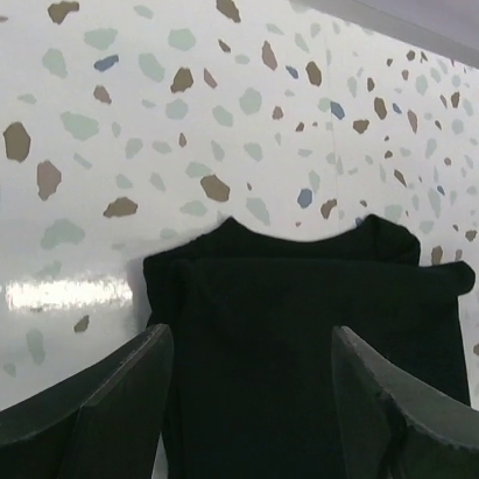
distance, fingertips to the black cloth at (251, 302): 4in
